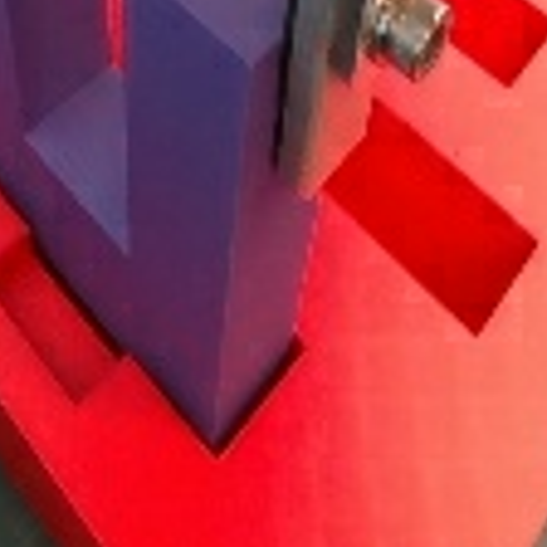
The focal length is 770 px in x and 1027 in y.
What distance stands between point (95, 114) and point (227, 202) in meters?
0.074

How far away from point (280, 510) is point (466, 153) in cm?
10.5

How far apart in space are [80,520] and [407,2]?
11.6 cm

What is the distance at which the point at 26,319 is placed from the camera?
0.209 metres

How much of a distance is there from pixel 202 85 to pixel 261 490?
0.276 feet

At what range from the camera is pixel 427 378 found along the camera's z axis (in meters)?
0.202

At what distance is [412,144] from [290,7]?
0.423 feet

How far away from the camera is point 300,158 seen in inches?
5.11

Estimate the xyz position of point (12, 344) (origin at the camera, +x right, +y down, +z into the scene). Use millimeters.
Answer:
(-67, 14, 191)

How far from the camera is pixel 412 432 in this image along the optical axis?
0.639 ft

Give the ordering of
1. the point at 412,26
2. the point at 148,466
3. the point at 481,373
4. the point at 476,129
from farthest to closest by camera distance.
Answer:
the point at 476,129, the point at 481,373, the point at 148,466, the point at 412,26

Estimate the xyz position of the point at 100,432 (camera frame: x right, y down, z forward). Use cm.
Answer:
(-4.2, 2.9, 18.5)

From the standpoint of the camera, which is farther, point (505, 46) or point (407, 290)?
point (505, 46)

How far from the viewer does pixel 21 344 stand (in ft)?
0.629

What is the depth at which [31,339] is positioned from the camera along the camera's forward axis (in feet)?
0.679

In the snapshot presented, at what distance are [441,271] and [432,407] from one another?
0.227 ft

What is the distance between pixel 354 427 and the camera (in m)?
0.193

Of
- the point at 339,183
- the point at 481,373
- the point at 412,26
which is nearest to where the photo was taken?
the point at 412,26

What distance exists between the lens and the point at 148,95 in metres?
0.140

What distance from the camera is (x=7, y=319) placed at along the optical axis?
194mm

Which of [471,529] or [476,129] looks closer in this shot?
[471,529]

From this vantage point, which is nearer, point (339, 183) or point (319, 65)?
point (319, 65)

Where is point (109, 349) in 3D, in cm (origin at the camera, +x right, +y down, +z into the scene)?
(-4.5, 1.6, 20.9)
